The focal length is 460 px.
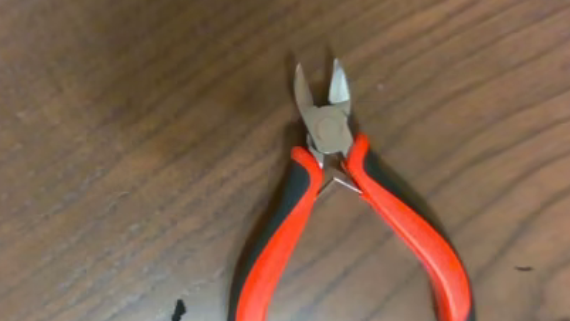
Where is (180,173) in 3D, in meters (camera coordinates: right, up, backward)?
(-0.035, -0.005, -0.151)

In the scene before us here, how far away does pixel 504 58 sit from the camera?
162 mm

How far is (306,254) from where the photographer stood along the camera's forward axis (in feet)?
0.52

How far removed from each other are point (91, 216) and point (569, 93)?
0.17m

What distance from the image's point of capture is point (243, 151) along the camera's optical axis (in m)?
0.15

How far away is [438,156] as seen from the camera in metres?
0.16

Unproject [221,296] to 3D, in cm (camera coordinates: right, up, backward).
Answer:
(-2.2, -4.7, -15.5)

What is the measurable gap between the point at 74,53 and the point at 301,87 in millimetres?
73

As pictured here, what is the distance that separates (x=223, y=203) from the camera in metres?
0.15

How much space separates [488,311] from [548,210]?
0.138ft

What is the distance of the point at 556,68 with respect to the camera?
0.539 feet

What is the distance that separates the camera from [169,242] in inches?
5.97

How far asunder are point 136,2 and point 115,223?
0.233ft

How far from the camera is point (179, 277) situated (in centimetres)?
15.3

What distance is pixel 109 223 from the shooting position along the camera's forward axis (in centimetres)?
14.9

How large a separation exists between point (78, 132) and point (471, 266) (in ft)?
0.47

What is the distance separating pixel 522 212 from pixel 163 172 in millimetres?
126

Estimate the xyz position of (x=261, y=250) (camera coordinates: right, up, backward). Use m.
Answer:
(-0.008, -0.029, -0.147)
